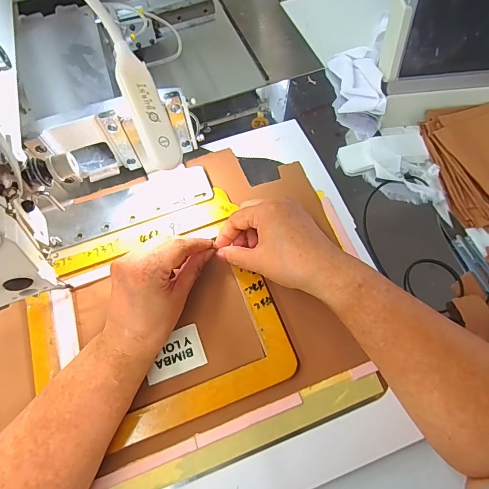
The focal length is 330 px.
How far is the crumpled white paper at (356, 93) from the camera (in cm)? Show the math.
Opposite edges: (348, 50), (367, 139)
Real size ≈ 12.6 cm
Size in pixels = √((367 − 348)² + (139 − 50)²) = 91 px
Depth = focal length × real size ÷ size in pixels = 330 × 12.6 ÷ 91 = 45.7 cm
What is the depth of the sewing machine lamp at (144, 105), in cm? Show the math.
Opposite edges: (119, 40), (171, 170)
Real size ≈ 11.2 cm
Size in pixels = √((171 − 119)² + (170 − 40)²) = 140 px
Depth = focal length × real size ÷ size in pixels = 330 × 11.2 ÷ 140 = 26.4 cm
